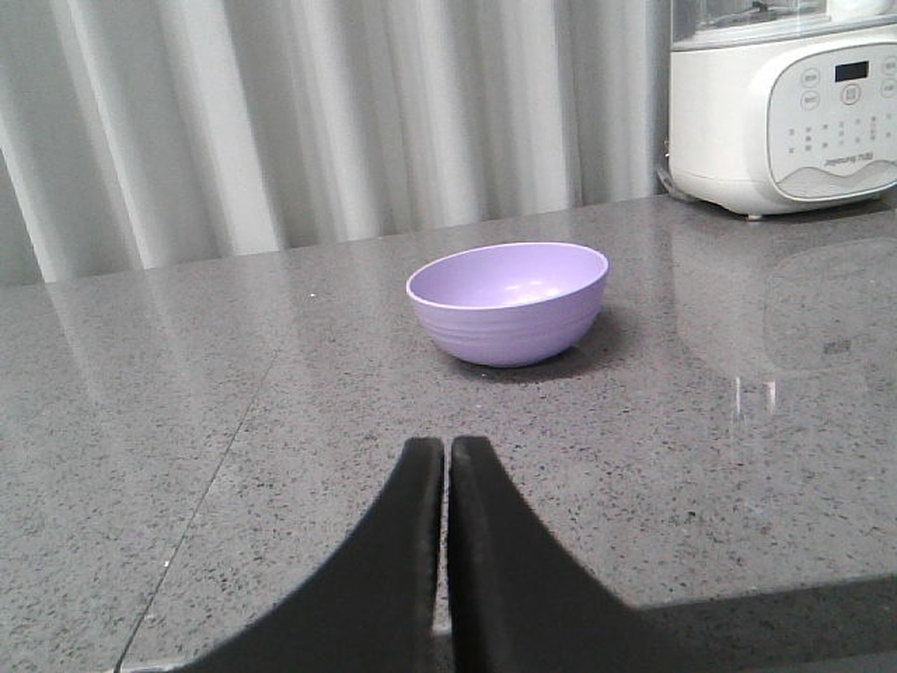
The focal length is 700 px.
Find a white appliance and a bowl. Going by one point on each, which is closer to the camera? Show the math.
White appliance: pixel (782, 87), depth: about 62.1 cm
Bowl: pixel (494, 323), depth: about 41.3 cm
Depths: 41.3 < 62.1
Answer: bowl
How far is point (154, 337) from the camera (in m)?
0.633
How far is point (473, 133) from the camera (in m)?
0.857
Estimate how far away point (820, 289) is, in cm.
51.9
